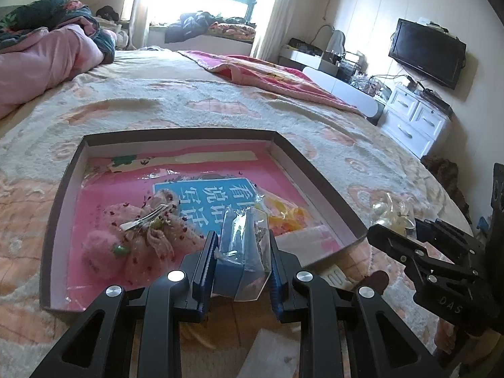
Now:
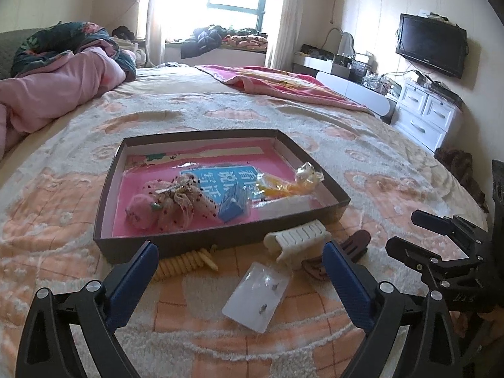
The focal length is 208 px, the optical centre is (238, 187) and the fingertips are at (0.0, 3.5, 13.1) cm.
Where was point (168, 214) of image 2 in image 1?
[138, 263]
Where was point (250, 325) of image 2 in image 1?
out of view
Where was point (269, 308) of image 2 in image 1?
out of view
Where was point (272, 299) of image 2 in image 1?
[286, 374]
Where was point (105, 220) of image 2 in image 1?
[56, 264]
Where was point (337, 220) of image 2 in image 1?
[348, 254]
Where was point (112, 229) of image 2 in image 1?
[66, 273]
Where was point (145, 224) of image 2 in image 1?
[107, 274]
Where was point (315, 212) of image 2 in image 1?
[332, 255]
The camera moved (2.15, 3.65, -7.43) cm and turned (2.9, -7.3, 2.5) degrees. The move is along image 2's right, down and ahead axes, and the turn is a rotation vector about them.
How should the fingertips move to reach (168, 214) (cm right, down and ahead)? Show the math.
Same point in image 1: (138, 263)
Lens distortion: too large to triangulate
Depth by eye ≈ 21.2 cm
Right of the camera ≈ -7.5 cm
Down from the camera ≈ 2.9 cm
Offset = (right, down, depth) − fingertips = (-7.5, 2.9, 21.2) − (0.0, 3.5, 13.1) = (-7.5, -0.6, 8.1) cm
Between the fingers? no
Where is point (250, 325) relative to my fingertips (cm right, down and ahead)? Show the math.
Same point in image 1: out of view, so can't triangulate
Depth by eye ≈ 14.1 cm
Right of the camera ≈ 1.0 cm
Down from the camera ≈ 11.1 cm
Offset = (right, down, depth) − fingertips = (1.0, 11.1, 14.1) − (0.0, 3.5, 13.1) = (1.0, 7.6, 1.0) cm
Between the fingers? no
